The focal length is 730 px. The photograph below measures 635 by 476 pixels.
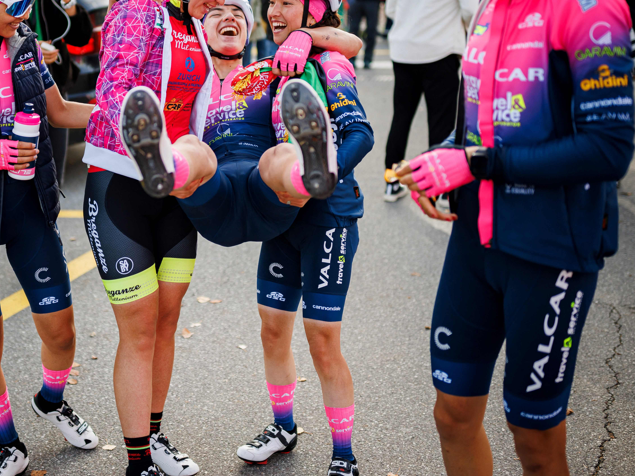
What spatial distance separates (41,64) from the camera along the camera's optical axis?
2968 mm

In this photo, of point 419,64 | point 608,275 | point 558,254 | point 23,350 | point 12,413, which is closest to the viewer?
point 558,254

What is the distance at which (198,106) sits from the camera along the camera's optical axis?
2.78m

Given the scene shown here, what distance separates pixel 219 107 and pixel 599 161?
155 centimetres

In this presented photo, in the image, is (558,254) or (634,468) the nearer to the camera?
(558,254)

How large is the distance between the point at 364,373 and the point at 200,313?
122 centimetres

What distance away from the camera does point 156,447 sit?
305cm

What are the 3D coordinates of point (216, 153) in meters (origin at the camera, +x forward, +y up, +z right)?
(2.88, 0.34, -0.40)

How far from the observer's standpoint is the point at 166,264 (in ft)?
9.37

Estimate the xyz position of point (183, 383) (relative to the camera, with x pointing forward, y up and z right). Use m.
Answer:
(3.77, -0.75, -0.70)

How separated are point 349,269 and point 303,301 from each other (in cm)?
23

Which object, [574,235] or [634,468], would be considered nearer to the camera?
[574,235]

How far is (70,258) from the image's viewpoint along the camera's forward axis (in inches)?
210

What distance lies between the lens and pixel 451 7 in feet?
19.7

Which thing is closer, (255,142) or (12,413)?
(255,142)

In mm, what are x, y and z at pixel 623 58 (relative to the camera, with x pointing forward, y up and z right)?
(1851, 444, 753)

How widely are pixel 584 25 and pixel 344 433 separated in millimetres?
1818

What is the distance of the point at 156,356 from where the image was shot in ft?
9.80

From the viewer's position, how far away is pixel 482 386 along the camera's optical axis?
2290 millimetres

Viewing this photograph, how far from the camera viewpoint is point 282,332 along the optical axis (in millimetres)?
3041

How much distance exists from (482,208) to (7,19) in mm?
1886

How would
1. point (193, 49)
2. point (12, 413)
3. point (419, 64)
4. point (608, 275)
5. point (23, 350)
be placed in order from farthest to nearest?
point (419, 64)
point (608, 275)
point (23, 350)
point (12, 413)
point (193, 49)

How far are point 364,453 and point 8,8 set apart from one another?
233cm
